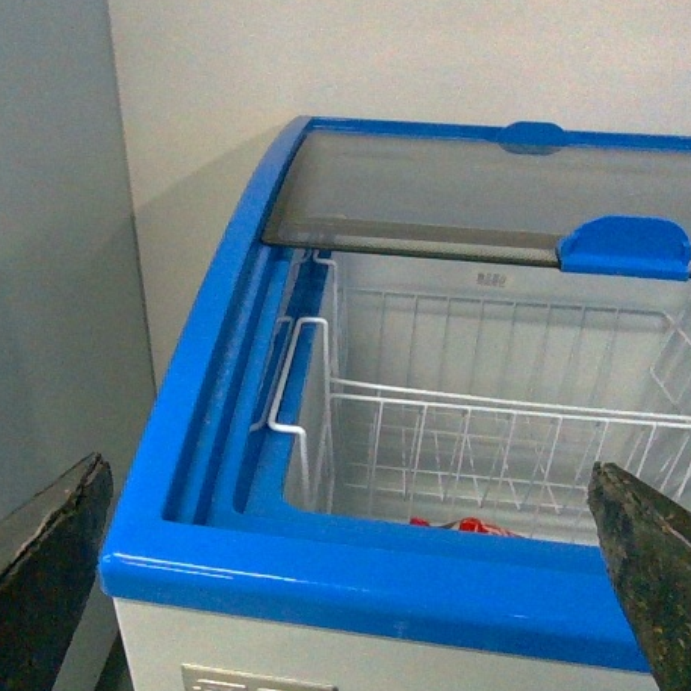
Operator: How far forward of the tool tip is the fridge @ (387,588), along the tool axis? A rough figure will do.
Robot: The fridge @ (387,588) is 7 cm ahead.
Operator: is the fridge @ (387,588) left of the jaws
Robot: nope
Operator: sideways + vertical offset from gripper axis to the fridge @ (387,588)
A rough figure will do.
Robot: Shift 3 cm to the right and 12 cm down.
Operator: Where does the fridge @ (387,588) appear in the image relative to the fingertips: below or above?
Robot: The fridge @ (387,588) appears below the fingertips in the image.
